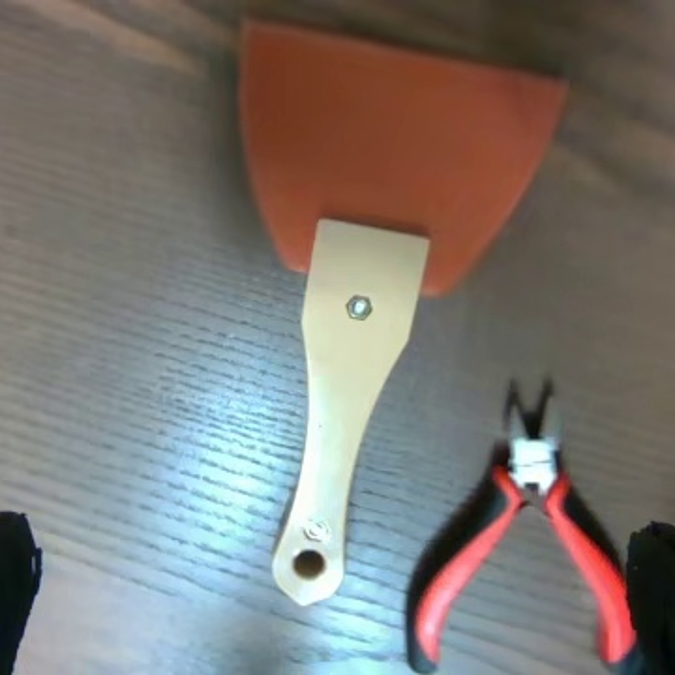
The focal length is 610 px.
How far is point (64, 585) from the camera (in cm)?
22.2
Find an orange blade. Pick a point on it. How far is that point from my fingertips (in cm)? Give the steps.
Where the fingertips would meet: at (329, 555), depth ≈ 9.5 cm
Orange blade: at (398, 137), depth ≈ 17.7 cm
Forward = object depth − fingertip depth = 17.7 − 9.5 = 8.2 cm
Right of the fingertips ≈ 1.9 cm
Down from the fingertips ≈ -9.3 cm
Distance = √(forward² + right² + down²) = √(8.2² + 1.9² + (-9.3)²) = 12.5 cm
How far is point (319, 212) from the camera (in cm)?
18.0
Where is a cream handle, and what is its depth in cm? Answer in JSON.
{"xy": [370, 261], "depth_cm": 17.9}
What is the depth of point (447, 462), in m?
0.210
